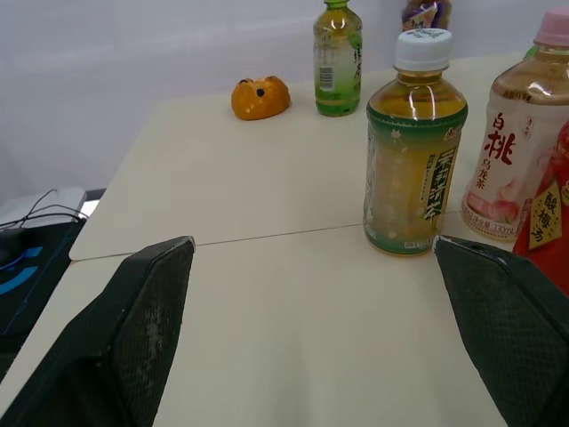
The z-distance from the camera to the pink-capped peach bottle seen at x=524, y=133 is 22.1 cm.
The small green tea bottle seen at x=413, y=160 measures 5.7 cm across.
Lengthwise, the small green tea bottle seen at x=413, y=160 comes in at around 15.0 cm.
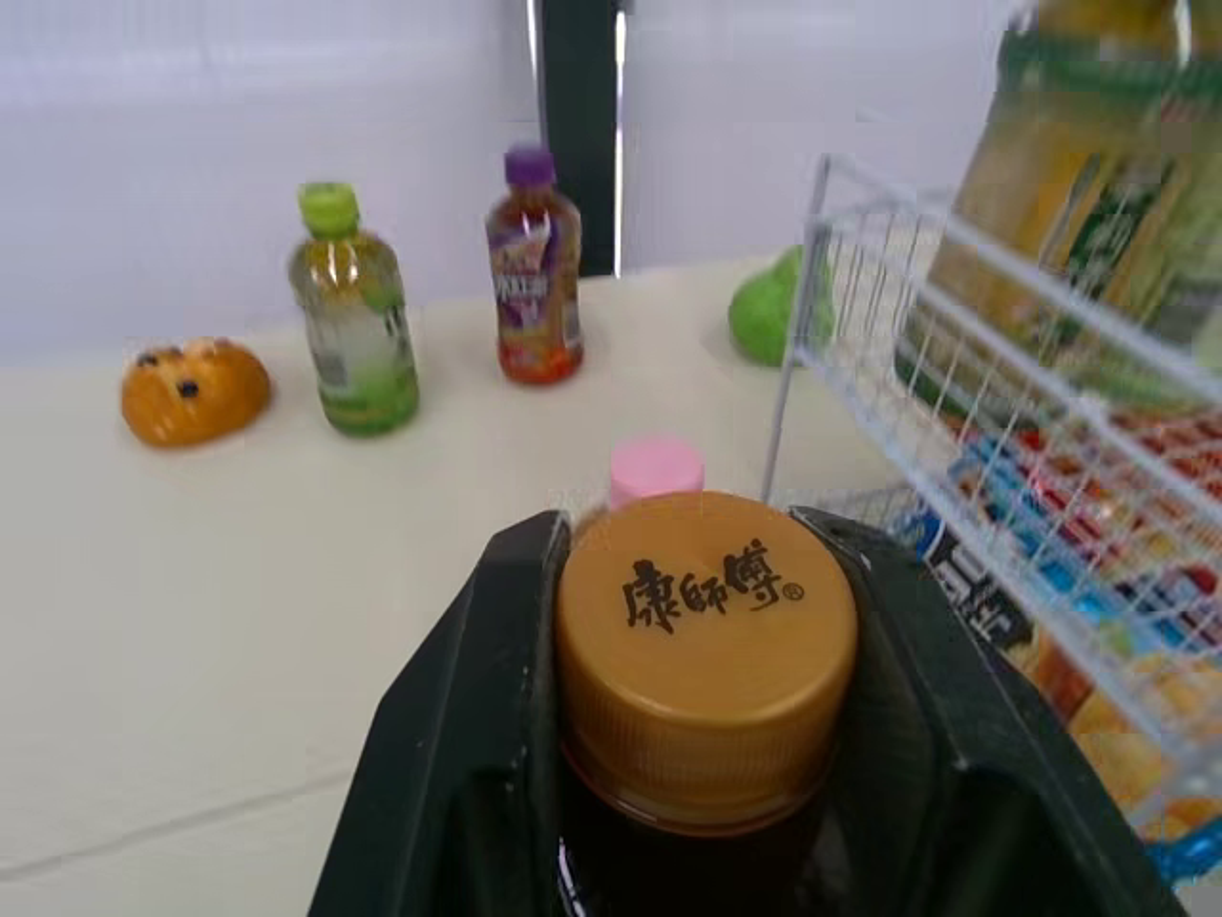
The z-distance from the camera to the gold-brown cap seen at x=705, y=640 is 6.9 cm.
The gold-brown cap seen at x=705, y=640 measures 2.7 cm across.
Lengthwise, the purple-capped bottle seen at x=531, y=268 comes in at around 15.8 cm.
